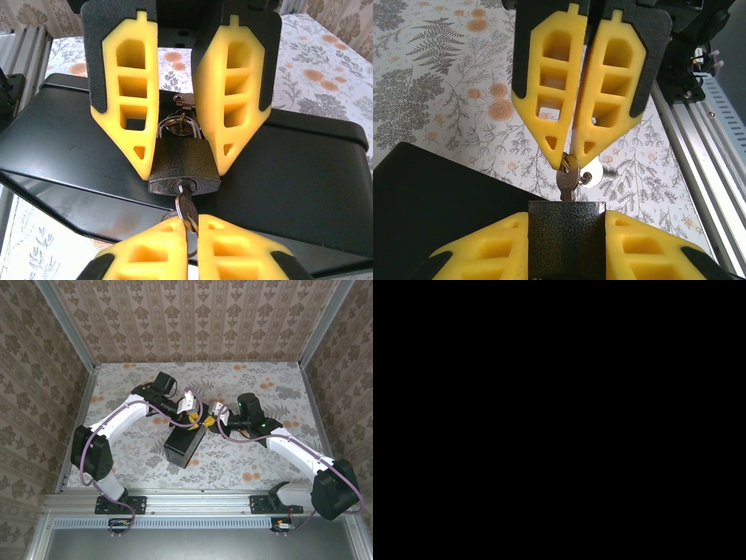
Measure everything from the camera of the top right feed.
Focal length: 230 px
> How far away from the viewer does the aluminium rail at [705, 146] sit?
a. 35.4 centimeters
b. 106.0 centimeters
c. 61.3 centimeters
a. 35.4 centimeters
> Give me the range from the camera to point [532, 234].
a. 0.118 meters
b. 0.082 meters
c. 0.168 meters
b. 0.082 meters
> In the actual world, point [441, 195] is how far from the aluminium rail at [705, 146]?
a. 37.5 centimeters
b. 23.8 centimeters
a. 37.5 centimeters
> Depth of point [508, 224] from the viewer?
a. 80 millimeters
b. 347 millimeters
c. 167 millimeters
a. 80 millimeters
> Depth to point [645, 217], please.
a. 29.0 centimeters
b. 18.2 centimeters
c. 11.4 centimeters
a. 29.0 centimeters
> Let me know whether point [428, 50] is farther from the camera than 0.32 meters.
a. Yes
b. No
a. Yes
